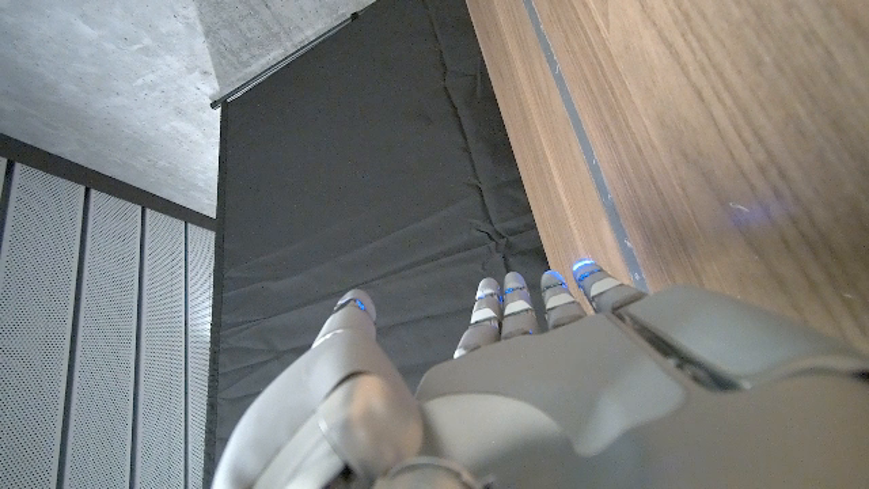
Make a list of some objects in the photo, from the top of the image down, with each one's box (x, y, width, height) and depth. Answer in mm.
black fabric backdrop: [209, 0, 337, 459], 752 mm
wooden cabinet: [468, 0, 401, 352], 121 mm

